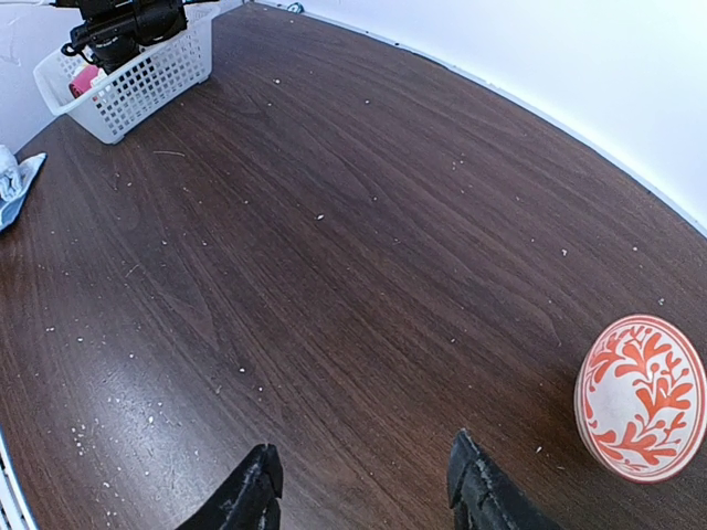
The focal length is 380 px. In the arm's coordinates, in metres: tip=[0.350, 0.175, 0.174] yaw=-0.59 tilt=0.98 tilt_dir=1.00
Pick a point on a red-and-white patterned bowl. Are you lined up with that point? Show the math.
Red-and-white patterned bowl: pixel (639, 392)
Going straight down, the gripper lands at: (376, 470)
Error right in the image ~ 0.204 m
Error up in the image ~ 0.027 m
Image right, in the arm's axes = (cos(yaw), sin(yaw)) = (cos(-0.59), sin(-0.59)) = (0.831, -0.556)
Image up, in the arm's axes = (-sin(yaw), cos(yaw)) = (0.556, 0.831)
Move = error right * image right + error up * image up = 0.204 * (0.831, -0.556) + 0.027 * (0.556, 0.831) = (0.185, -0.091) m
Target = tip + move = (0.350, 0.175) + (0.185, -0.091) = (0.535, 0.084) m
Length of the move = sqrt(0.185**2 + (-0.091)**2) = 0.206 m
Lined up (within 0.02 m)? 0.206 >= 0.02, so no
